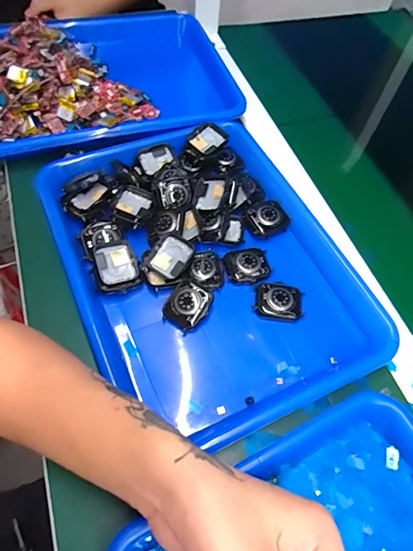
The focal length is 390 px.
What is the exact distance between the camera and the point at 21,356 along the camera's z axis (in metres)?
0.276

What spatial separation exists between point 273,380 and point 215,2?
55.5 cm

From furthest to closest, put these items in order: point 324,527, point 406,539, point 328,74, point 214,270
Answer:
point 328,74
point 214,270
point 406,539
point 324,527

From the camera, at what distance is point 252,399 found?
1.074 feet

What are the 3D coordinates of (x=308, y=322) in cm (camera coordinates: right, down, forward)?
(9.7, 4.5, 37.4)

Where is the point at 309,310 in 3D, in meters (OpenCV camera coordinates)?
(0.100, 0.034, 0.380)

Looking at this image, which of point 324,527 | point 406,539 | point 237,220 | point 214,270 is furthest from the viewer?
point 237,220

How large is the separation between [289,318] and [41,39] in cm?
47.2

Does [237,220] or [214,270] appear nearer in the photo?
[214,270]

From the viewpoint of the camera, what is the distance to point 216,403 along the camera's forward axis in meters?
0.329

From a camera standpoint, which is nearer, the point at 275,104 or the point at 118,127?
the point at 118,127

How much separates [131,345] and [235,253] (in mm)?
138

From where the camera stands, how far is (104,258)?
0.376 metres

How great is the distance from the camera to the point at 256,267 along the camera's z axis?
1.269 feet

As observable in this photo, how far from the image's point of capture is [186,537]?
0.197m

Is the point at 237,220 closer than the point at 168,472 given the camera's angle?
No

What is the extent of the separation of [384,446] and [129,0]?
2.688 ft

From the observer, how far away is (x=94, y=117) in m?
0.466

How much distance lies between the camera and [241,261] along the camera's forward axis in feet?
1.283

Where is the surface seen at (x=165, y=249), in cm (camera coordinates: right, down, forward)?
(-4.1, -2.5, 38.6)

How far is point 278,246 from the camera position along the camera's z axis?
0.408 metres

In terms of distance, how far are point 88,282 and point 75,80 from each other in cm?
25.7

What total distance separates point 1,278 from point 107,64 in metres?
0.454
